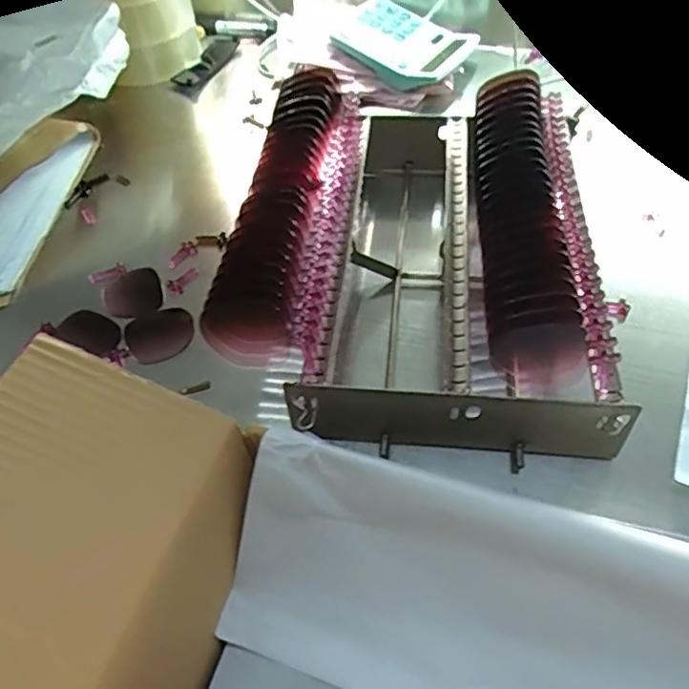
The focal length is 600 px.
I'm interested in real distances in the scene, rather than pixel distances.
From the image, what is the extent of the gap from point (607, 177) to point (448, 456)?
1.169 feet

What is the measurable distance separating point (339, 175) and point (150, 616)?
0.34 metres

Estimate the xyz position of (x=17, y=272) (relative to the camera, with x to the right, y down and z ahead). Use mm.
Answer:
(-291, -64, 538)

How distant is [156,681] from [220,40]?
0.81 meters

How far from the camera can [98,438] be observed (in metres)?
0.35

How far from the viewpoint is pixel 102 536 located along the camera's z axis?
0.33 m

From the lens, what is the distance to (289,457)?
365mm

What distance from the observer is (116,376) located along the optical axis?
1.202 ft

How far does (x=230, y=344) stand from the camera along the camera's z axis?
0.39 meters

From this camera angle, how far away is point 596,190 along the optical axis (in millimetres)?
570

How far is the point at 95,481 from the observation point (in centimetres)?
34.2

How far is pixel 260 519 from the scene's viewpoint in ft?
1.28

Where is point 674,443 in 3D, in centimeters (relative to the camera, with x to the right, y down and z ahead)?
(21.6, 6.5, 39.6)

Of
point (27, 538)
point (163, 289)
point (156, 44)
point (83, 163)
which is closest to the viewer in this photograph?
point (27, 538)

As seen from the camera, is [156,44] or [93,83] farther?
[156,44]

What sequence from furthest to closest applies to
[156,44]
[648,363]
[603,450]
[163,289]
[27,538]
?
[156,44] > [163,289] > [648,363] > [603,450] > [27,538]

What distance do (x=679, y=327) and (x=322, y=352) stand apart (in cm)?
27.9

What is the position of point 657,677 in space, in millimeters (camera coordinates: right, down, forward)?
(180, 191, 347)

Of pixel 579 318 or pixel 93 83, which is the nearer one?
pixel 579 318

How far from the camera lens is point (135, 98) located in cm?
74.1

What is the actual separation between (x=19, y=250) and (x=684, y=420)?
1.829 ft

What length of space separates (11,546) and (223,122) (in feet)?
2.43
